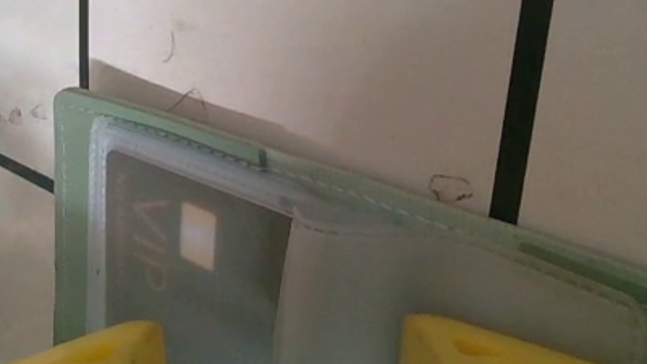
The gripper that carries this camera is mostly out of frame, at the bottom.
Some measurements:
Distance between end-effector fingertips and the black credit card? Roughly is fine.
3 cm.
